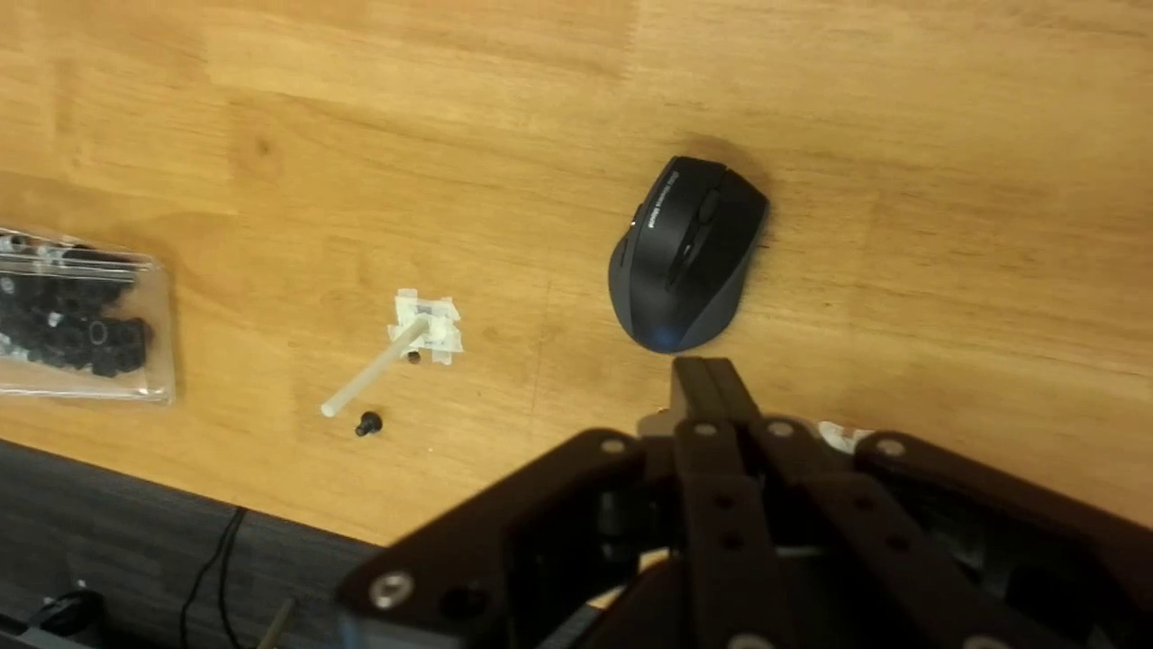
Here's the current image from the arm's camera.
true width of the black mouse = 2.7 in
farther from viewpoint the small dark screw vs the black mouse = the small dark screw
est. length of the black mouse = 4.0 in
